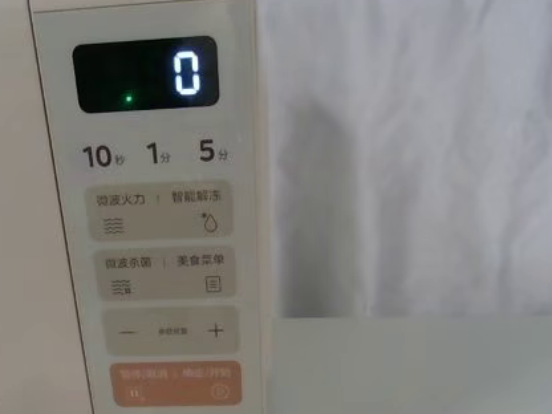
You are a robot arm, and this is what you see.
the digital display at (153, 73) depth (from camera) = 7.5 inches.
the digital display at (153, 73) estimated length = 2.1 inches.
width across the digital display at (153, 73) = 0.9 inches.
